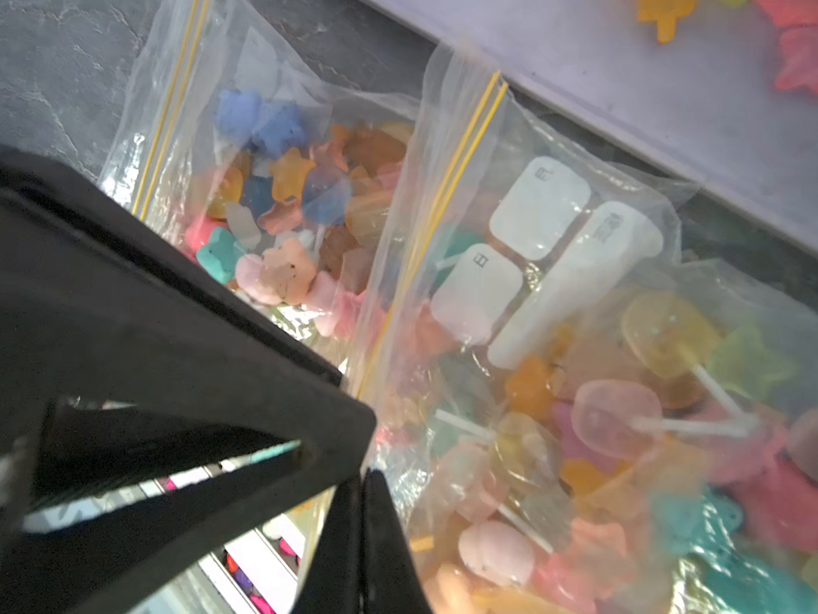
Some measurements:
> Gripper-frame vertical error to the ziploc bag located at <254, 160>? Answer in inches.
2.1 inches up
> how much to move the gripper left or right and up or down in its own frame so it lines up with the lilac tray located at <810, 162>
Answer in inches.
5.2 inches to the right, 2.5 inches up
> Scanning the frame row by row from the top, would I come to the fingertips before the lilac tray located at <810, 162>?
no
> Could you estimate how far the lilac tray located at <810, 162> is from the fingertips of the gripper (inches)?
6.2 inches
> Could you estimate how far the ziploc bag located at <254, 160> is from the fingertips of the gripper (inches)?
5.1 inches
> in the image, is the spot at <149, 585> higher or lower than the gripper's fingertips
lower
